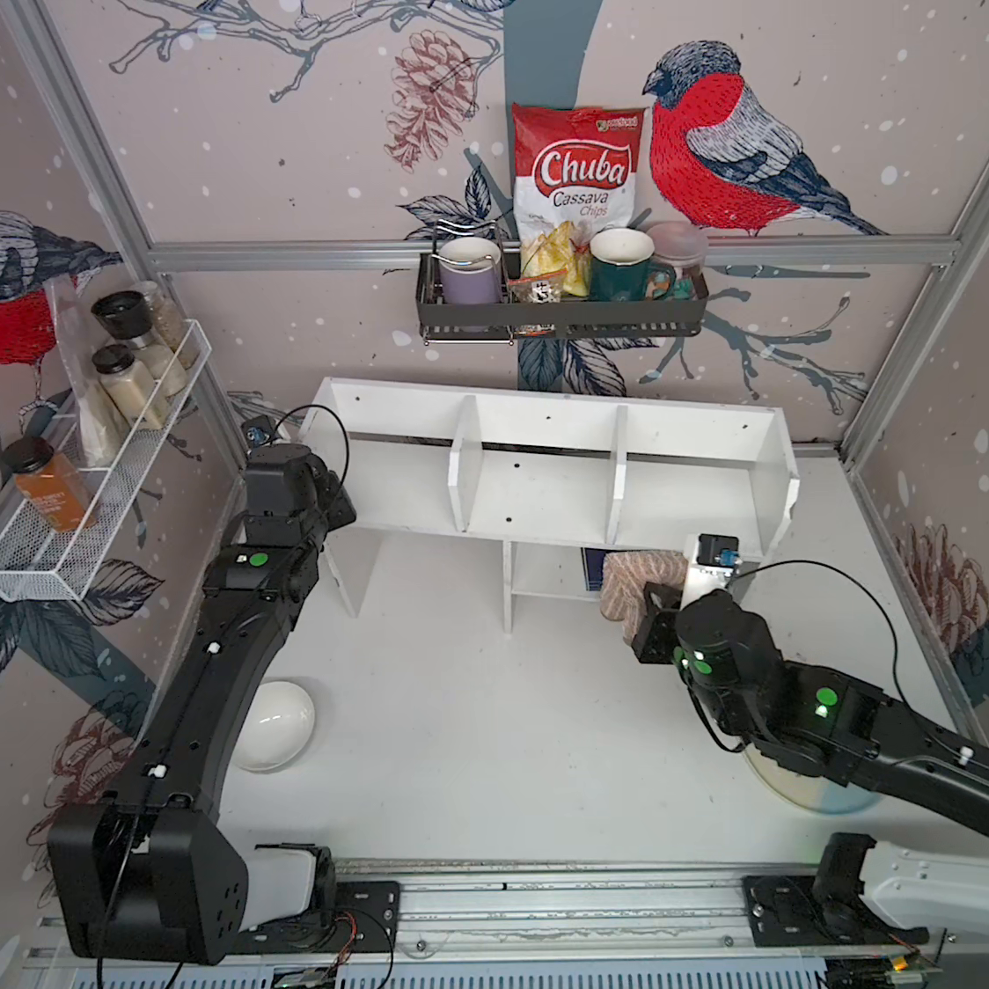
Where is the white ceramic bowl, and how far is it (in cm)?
(281, 725), 87.8 cm
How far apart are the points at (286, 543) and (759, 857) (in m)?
0.685
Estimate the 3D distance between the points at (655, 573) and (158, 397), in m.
0.656
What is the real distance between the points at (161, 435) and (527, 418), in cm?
47.2
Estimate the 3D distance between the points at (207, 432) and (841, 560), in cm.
114.4
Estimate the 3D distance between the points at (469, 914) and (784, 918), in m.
0.365
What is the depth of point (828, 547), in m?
1.099
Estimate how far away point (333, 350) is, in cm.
111.6
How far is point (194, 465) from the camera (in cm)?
113.0
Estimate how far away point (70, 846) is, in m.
0.390
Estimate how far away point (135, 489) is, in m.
0.759
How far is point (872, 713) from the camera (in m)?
0.501
